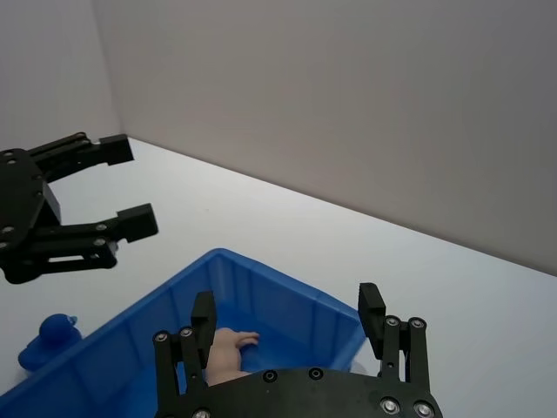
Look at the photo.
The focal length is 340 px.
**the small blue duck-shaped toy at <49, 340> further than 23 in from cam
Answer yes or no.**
no

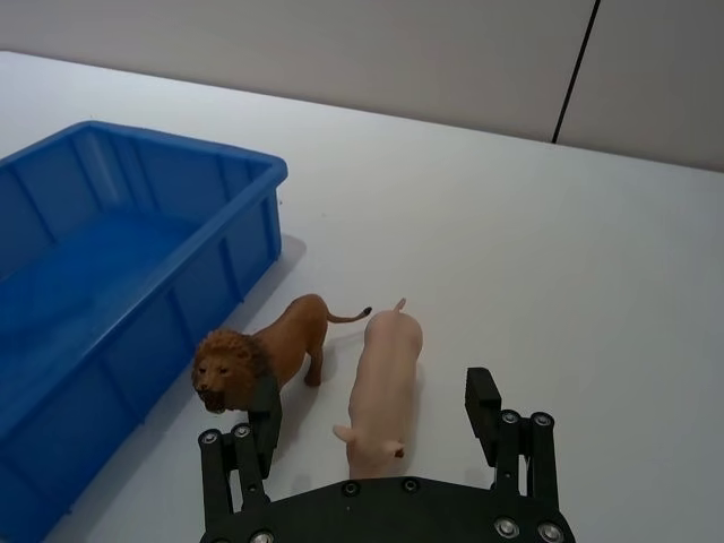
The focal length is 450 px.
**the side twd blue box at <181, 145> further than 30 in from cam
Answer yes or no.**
no

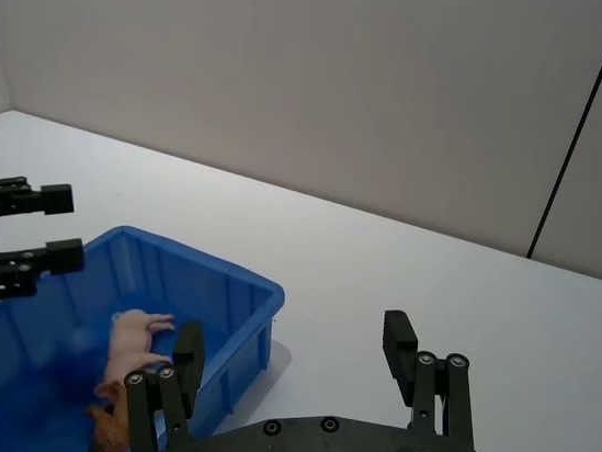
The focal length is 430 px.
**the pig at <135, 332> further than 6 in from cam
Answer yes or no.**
yes

